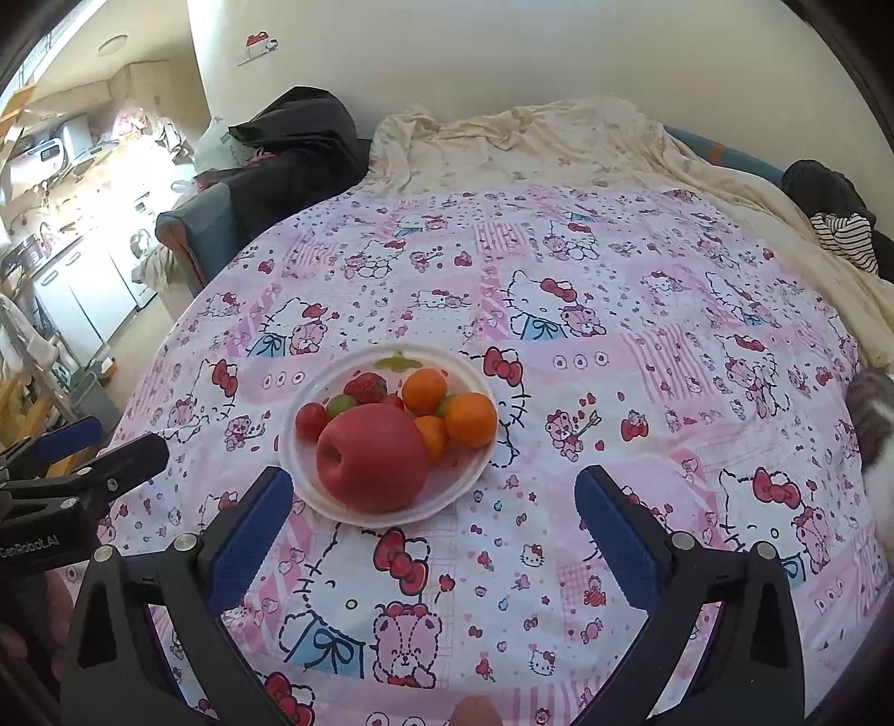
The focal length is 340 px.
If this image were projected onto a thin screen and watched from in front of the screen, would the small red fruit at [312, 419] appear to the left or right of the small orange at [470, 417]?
left
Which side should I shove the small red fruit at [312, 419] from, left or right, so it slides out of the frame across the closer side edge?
right
